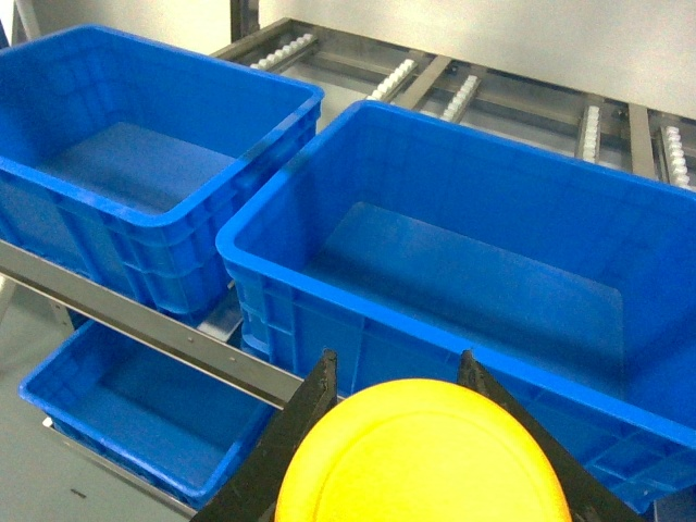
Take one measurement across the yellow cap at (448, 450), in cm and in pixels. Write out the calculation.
Real size: about 3.6 cm
Opposite edges: (298, 450), (541, 450)
Size in pixels = 541 - 298 = 243 px
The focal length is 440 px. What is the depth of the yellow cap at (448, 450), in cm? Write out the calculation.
Depth = focal length * real size / size in pixels = 440 * 3.6 / 243 = 6.5 cm
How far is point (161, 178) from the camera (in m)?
0.666
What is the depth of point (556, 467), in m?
0.062
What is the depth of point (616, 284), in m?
0.575
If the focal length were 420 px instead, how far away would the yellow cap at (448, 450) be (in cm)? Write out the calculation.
Depth = focal length * real size / size in pixels = 420 * 3.6 / 243 = 6.2 cm
